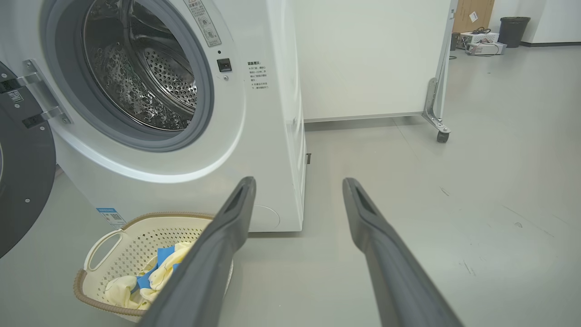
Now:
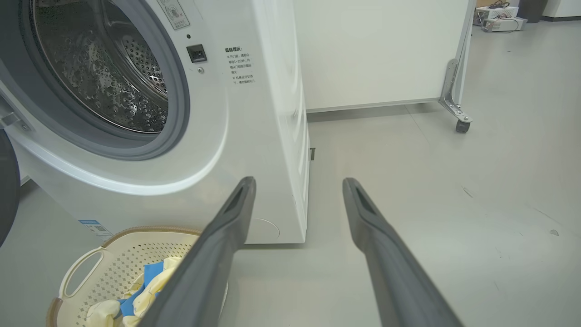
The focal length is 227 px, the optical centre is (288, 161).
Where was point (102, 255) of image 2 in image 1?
[121, 237]
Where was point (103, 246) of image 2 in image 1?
[123, 228]
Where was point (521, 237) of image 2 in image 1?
[489, 229]
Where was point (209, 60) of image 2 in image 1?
[234, 70]
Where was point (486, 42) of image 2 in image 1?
[469, 64]
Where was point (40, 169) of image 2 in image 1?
[71, 157]
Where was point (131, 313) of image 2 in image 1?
[148, 286]
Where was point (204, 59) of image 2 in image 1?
[229, 69]
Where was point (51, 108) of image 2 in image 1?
[90, 104]
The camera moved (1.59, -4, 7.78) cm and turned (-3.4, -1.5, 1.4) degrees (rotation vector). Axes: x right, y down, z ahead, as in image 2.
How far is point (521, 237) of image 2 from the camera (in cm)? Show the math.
Same point in image 1: (489, 229)
Lens distortion: too large to triangulate
Depth by eye ≈ 47.4 cm
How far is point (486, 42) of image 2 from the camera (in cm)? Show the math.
Same point in image 1: (469, 64)
Lens distortion: too large to triangulate
Depth by eye ≈ 161.5 cm
